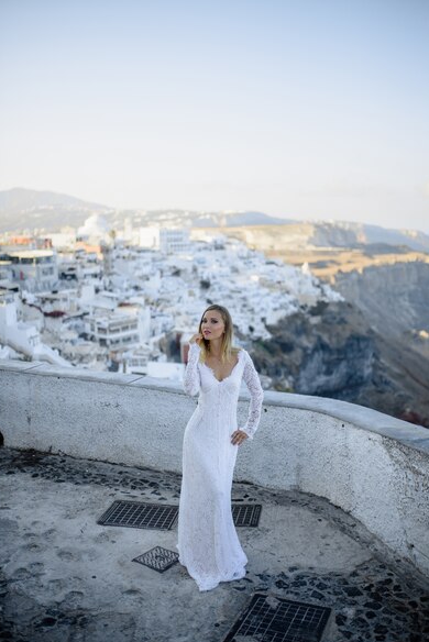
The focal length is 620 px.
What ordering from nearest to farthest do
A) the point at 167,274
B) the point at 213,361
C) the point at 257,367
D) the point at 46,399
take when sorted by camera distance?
the point at 213,361 → the point at 46,399 → the point at 257,367 → the point at 167,274

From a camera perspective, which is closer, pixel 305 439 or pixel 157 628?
pixel 157 628

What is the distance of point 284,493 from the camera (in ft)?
14.0

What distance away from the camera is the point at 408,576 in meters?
3.21

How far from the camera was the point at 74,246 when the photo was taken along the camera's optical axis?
76131mm

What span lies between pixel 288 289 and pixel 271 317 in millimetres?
18527

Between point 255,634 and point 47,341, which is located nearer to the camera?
point 255,634

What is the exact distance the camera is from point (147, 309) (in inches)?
1727

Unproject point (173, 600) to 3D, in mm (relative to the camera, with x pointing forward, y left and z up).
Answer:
(3101, 208, -1412)

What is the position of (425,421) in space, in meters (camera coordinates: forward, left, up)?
(54.04, -18.45, -8.82)

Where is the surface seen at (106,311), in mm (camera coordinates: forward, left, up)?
(42885, 7537, 648)

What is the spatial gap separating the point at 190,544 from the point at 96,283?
169 feet

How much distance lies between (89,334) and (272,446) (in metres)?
35.3

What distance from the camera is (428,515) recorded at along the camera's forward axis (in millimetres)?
3095

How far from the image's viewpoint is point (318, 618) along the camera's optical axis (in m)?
2.95

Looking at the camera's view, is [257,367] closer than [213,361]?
No

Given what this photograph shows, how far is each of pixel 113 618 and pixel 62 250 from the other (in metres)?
70.4

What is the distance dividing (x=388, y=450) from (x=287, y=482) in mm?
1068

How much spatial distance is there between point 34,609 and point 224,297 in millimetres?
60189

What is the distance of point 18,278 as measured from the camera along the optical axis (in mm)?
51062

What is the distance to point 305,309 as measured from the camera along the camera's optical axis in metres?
69.0

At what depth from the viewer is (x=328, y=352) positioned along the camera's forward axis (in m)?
64.1

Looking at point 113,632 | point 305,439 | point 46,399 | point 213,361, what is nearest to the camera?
point 113,632
